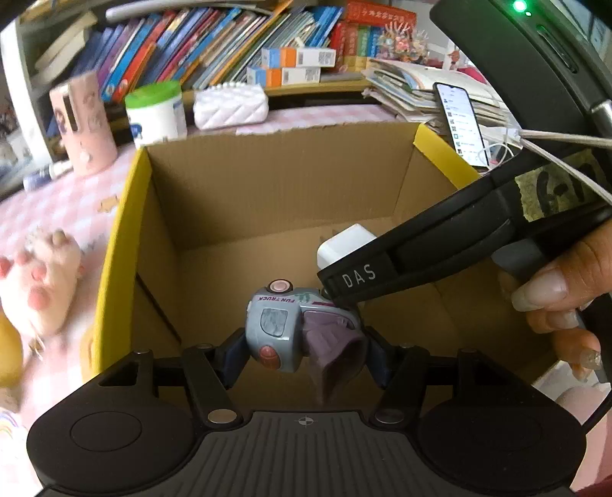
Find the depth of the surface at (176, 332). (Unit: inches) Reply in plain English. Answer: Somewhere near 7.8in.
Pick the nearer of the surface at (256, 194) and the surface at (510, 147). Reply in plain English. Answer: That would be the surface at (256, 194).
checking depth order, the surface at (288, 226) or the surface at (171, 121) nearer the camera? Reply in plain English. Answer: The surface at (288, 226) is nearer the lens.
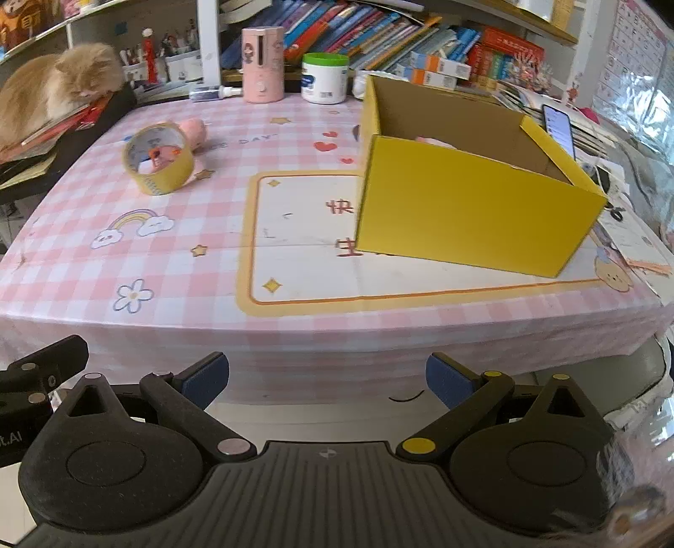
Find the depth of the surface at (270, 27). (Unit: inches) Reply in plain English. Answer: Somewhere near 17.9in.
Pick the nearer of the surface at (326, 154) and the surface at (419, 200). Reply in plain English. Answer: That would be the surface at (419, 200).
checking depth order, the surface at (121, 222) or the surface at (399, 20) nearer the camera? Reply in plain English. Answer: The surface at (121, 222) is nearer the lens.
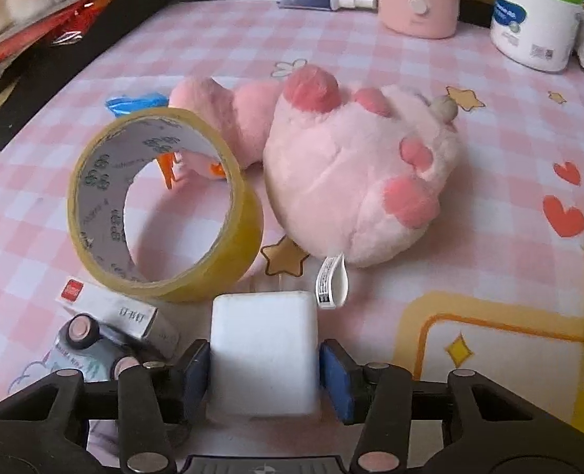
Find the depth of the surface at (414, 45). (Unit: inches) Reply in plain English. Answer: Somewhere near 13.3in.
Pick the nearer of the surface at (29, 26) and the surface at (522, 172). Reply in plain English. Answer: That would be the surface at (522, 172).
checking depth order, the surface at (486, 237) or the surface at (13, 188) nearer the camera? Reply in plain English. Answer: The surface at (486, 237) is nearer the lens.
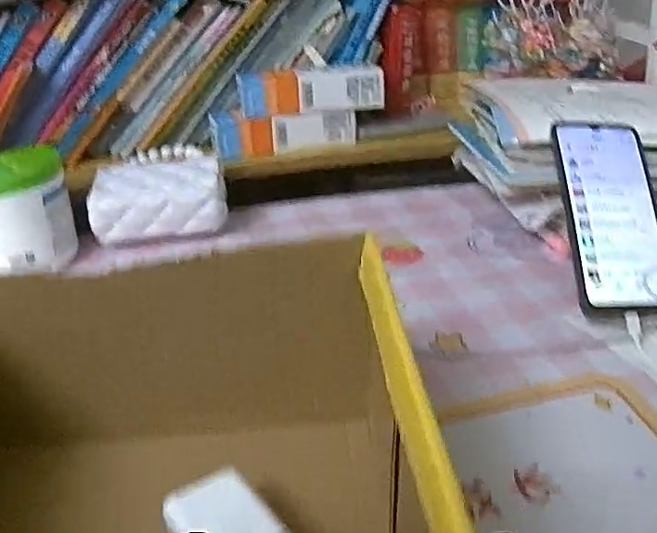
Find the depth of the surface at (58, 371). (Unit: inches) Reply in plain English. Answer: Somewhere near 14.3in.
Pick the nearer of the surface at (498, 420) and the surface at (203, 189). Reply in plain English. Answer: That would be the surface at (498, 420).
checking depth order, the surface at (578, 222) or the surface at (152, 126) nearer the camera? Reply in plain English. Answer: The surface at (578, 222) is nearer the lens.
